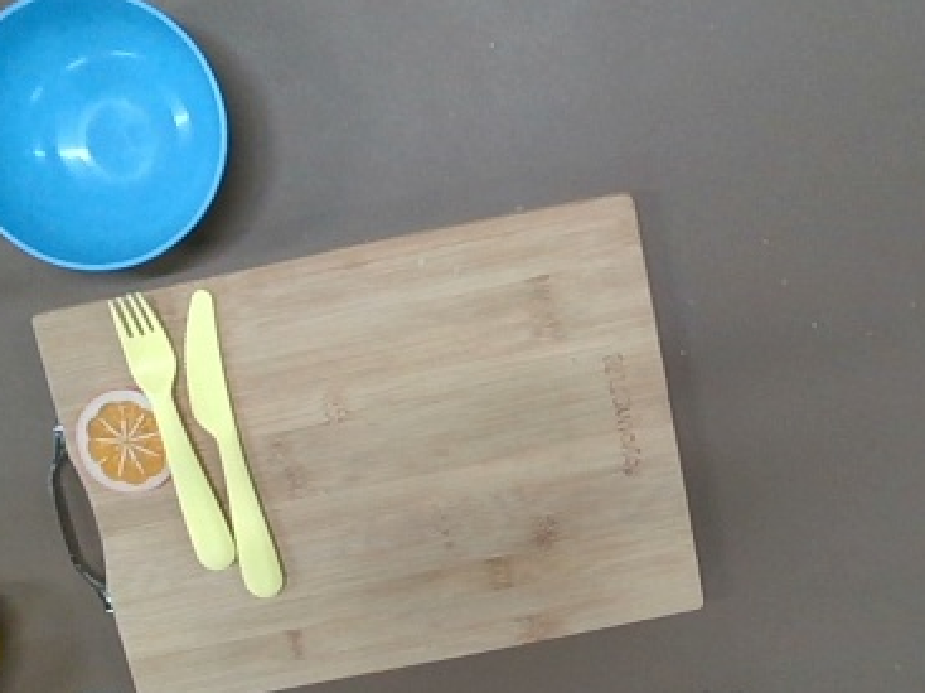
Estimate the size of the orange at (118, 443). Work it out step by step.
True span: about 5.5 cm
Opposite edges: (103, 393), (133, 490)
Apparent span = sqrt((133 - 103)^2 + (490 - 393)^2) = 102 px
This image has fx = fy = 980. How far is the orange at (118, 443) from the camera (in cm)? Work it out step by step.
Distance = focal length * true span / apparent span = 980 * 5.5 / 102 = 52.8 cm
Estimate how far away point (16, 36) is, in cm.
46.9
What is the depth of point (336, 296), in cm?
52.2
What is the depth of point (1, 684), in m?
0.567
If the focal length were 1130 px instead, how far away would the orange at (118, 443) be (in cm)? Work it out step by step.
Distance = focal length * true span / apparent span = 1130 * 5.5 / 102 = 60.9 cm
